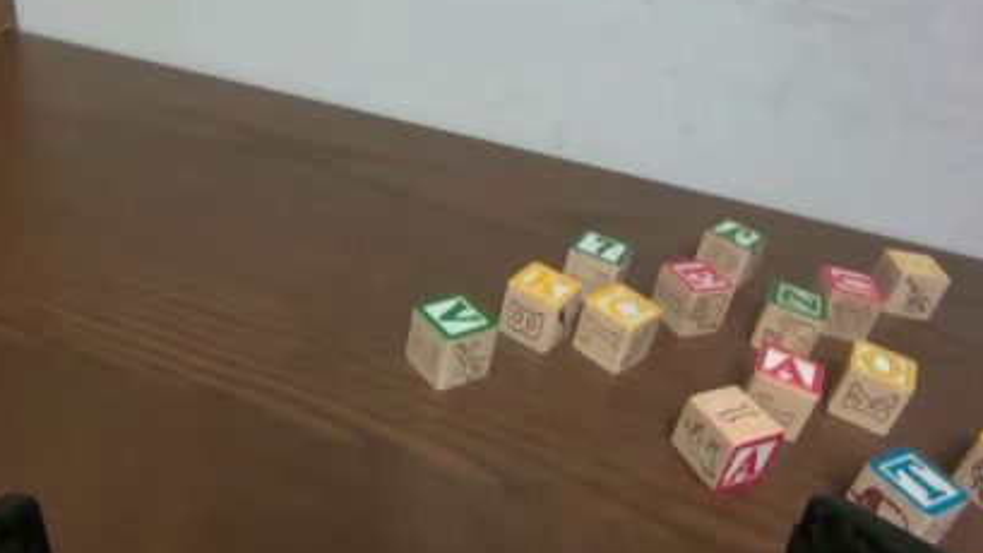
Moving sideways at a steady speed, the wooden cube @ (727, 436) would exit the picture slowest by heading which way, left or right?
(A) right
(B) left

(B) left

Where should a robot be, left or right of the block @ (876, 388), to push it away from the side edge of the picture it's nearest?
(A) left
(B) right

(B) right

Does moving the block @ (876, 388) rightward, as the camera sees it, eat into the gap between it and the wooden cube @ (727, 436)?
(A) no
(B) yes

(A) no

